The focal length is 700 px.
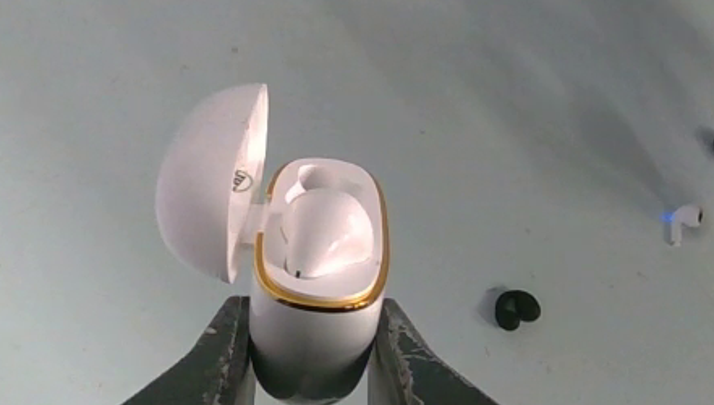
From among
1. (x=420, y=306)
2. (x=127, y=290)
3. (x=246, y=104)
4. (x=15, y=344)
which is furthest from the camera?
(x=420, y=306)

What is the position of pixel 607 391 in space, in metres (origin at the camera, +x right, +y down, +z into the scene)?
(0.148, 0.112, 0.415)

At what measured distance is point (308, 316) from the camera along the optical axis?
0.109m

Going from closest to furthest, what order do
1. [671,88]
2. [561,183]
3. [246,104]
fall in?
1. [246,104]
2. [561,183]
3. [671,88]

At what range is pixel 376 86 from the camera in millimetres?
449

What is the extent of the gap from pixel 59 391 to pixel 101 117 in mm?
151

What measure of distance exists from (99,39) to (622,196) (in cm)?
34.9

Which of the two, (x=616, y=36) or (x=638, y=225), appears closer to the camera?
(x=638, y=225)

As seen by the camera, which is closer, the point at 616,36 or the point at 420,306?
the point at 420,306

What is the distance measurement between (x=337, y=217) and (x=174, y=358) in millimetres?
263

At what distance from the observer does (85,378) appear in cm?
33.1

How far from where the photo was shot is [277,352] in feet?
0.381

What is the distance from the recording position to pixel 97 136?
0.381 meters

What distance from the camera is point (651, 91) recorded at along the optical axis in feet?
1.712

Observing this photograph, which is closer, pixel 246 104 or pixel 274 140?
pixel 246 104

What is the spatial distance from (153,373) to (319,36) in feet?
0.770

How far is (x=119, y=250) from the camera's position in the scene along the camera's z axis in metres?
0.360

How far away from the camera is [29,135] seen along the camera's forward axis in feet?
1.213

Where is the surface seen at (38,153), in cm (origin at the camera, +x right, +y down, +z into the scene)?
(-17.2, -2.6, 36.7)

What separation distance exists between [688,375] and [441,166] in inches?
7.93

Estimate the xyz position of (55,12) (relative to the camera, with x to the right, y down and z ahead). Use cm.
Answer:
(-17.7, -11.1, 40.3)

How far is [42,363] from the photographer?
1.076 feet

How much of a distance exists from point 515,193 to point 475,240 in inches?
1.84
